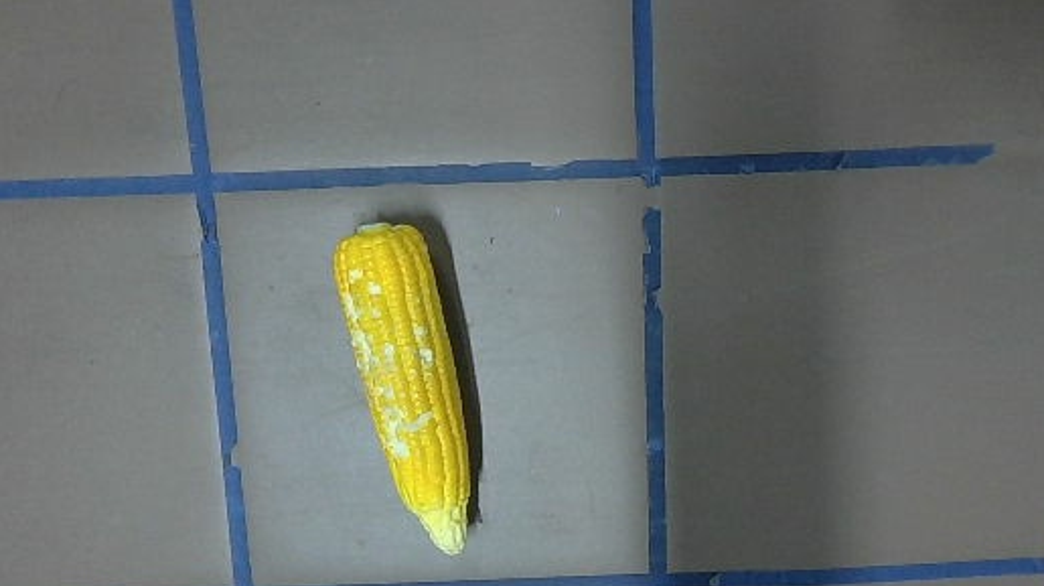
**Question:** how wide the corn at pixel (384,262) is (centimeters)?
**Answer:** Something like 4.6 centimeters.

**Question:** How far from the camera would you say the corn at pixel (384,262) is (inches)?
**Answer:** Around 18.3 inches.

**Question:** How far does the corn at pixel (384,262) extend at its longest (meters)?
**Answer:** Probably 0.182 meters.

